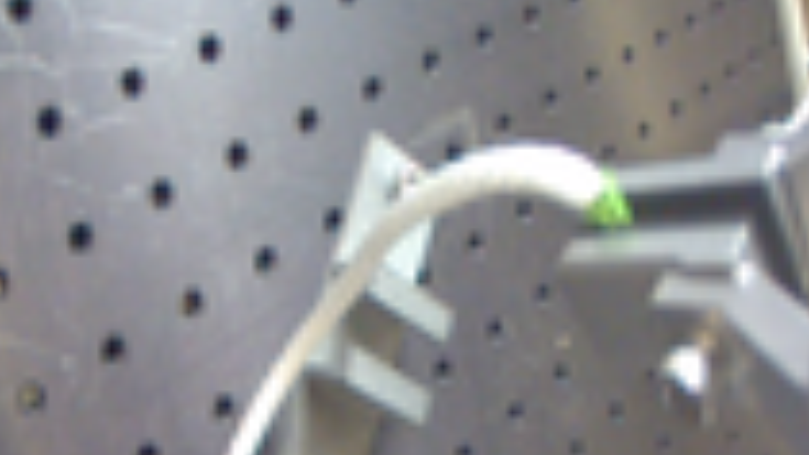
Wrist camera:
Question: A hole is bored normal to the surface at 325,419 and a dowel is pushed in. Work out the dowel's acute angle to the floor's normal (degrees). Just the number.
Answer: 2

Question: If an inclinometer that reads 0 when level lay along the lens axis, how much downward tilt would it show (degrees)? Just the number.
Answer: 56

